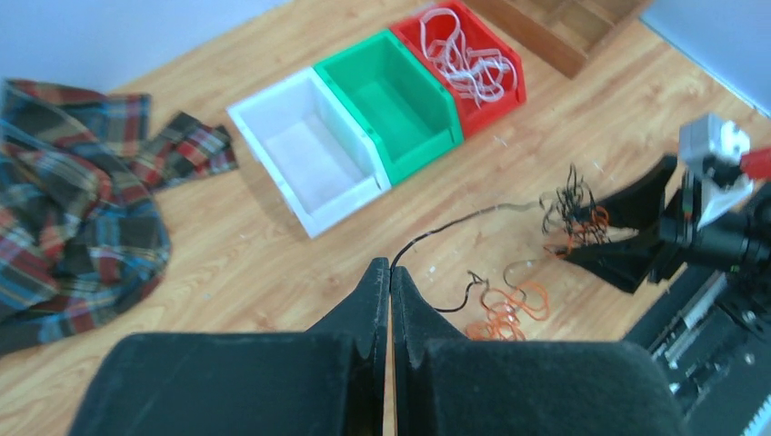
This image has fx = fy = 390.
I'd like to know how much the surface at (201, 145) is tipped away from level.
5°
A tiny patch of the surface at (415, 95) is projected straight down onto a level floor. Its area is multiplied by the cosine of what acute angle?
88°
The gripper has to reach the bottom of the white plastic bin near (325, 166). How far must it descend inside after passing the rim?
3.0 inches
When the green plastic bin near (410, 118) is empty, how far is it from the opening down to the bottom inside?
3.0 inches
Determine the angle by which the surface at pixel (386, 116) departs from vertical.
89°
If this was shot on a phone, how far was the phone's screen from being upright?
68°
